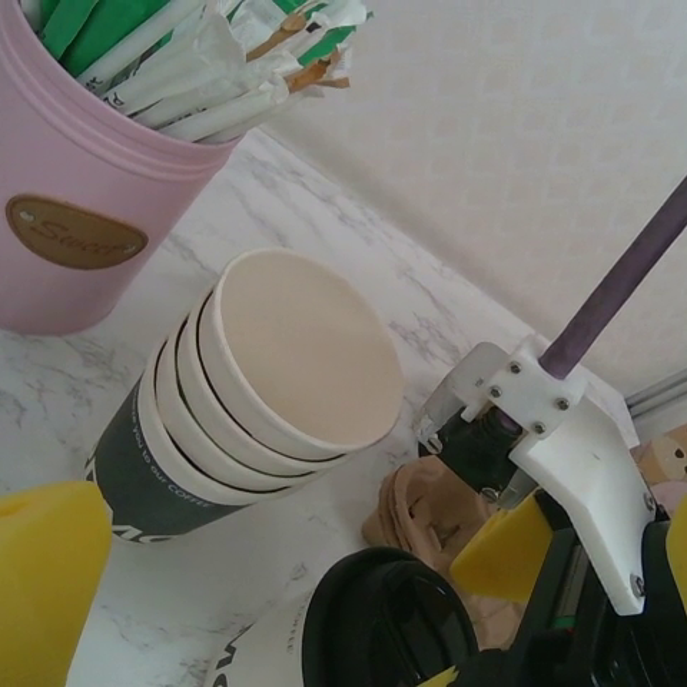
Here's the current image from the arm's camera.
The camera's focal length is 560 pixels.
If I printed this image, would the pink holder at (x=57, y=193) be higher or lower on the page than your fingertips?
higher

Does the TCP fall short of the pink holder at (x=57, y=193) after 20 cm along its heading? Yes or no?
no

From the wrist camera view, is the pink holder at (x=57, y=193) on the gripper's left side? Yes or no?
yes

